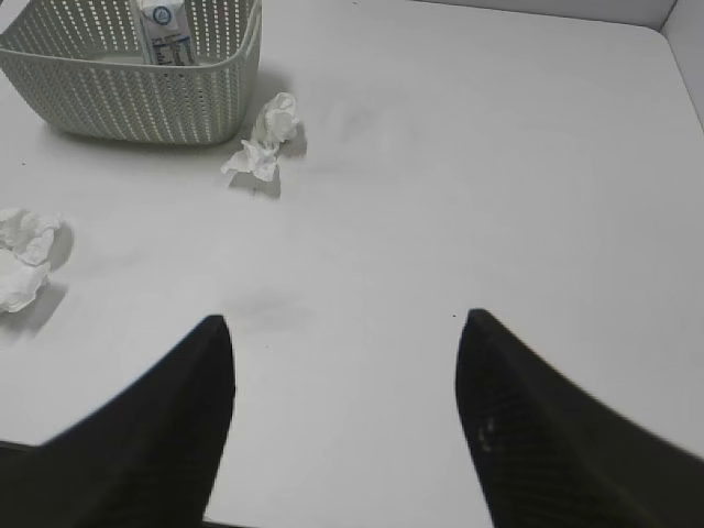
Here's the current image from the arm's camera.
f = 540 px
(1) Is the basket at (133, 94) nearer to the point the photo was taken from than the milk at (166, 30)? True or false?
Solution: True.
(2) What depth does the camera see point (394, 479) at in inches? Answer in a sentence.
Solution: The scene depth at point (394, 479) is 11.8 inches.
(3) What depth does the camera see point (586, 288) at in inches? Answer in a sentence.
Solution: Seen from the camera, point (586, 288) lies at a depth of 14.8 inches.
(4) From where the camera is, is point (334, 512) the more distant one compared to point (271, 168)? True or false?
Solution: False.
